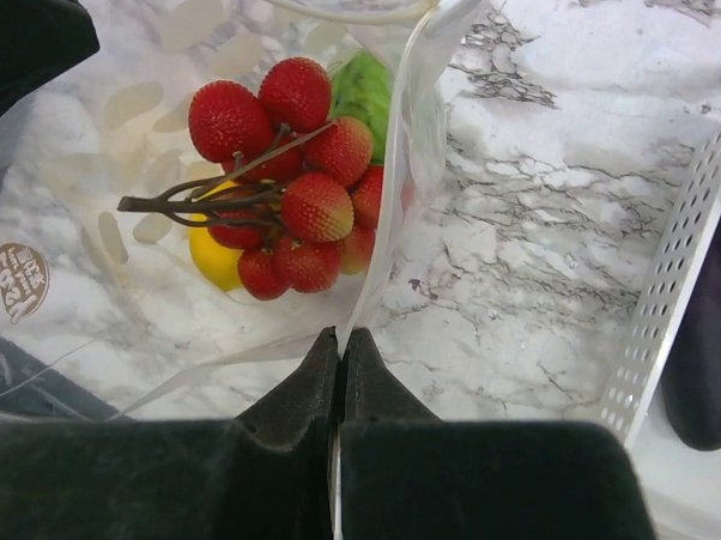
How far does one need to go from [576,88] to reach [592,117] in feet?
0.085

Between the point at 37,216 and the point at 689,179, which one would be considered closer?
the point at 689,179

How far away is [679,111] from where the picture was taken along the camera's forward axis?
1.105 feet

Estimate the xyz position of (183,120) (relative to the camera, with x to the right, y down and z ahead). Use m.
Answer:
(-0.152, -0.128, 0.406)

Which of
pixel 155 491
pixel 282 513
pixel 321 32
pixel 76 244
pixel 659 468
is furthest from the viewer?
pixel 76 244

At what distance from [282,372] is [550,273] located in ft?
0.722

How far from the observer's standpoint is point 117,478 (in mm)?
31

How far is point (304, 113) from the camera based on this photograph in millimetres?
228

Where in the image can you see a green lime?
(365, 86)

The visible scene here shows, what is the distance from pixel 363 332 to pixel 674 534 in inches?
12.84

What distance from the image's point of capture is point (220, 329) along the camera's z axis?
386 mm

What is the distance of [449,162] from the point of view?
14.30 inches

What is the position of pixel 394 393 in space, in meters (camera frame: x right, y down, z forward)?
(0.007, 0.024, 0.090)

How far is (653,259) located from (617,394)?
0.102m

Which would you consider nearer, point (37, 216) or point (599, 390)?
point (599, 390)

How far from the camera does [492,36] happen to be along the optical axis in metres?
0.365

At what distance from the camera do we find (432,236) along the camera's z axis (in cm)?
36.1

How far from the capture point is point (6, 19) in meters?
0.113

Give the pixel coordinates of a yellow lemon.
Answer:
(212, 259)
